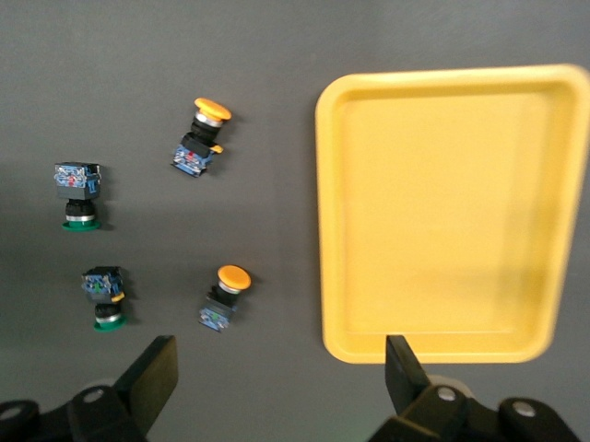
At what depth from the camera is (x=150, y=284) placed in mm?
464

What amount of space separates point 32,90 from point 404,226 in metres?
0.45

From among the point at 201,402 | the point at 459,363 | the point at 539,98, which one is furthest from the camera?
the point at 201,402

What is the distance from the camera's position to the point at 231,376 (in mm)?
498

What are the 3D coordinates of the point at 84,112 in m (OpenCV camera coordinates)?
(-0.243, -0.125, 0.402)

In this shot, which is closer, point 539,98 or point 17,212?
point 539,98

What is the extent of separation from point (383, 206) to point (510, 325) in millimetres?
227

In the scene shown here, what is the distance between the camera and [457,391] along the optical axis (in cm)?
10.4

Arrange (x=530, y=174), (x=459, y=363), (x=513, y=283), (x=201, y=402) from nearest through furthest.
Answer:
(x=530, y=174), (x=513, y=283), (x=459, y=363), (x=201, y=402)

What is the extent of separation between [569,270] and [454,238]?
0.14 meters

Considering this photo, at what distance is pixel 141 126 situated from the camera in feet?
1.32

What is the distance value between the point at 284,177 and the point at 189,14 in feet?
0.64

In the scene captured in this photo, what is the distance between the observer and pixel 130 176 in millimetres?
421

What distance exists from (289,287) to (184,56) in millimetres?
291

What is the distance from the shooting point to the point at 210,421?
1.723 ft

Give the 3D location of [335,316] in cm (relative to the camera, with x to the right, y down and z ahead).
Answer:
(4.5, 11.2, 42.5)

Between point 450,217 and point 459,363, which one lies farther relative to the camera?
point 459,363

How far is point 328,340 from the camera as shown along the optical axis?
434 mm

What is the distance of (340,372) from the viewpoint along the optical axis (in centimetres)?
48.3

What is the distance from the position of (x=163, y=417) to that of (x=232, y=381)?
13.1 cm

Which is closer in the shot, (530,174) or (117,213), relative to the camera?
(530,174)

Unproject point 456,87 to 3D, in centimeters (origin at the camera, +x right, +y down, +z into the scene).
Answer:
(15.7, -13.3, 34.8)

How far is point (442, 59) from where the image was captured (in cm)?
36.0
